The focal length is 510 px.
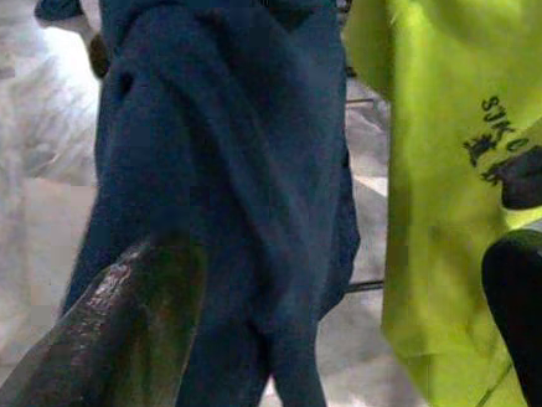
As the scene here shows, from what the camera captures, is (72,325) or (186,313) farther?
(186,313)

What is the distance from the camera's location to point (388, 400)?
82.9 centimetres

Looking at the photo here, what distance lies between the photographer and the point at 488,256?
0.329 ft

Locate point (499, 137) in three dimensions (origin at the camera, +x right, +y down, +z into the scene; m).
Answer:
(0.161, -0.047, 0.344)

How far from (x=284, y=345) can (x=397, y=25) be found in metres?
0.28

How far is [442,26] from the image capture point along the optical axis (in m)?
0.37

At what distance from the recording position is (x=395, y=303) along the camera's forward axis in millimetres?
511

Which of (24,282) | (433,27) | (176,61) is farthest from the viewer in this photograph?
(24,282)

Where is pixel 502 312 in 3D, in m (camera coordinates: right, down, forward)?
(0.043, 0.020, 0.090)

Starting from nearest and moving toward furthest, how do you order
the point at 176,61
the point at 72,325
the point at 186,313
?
the point at 72,325 → the point at 186,313 → the point at 176,61

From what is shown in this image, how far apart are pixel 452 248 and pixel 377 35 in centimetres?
19.4

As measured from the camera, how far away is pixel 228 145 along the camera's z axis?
0.15 m

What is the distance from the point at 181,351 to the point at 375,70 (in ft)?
1.32

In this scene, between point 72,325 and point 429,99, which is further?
point 429,99

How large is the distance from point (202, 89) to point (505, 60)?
0.868 feet

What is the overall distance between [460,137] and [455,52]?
6.2 centimetres

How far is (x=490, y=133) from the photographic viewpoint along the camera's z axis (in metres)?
0.35

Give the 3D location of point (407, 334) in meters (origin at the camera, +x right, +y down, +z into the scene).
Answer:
(0.142, 0.137, 0.510)

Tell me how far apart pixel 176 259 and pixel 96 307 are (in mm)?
19

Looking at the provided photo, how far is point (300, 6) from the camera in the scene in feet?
0.70

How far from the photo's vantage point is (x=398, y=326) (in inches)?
20.34

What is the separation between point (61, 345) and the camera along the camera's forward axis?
0.212 ft

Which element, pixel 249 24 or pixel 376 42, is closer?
pixel 249 24
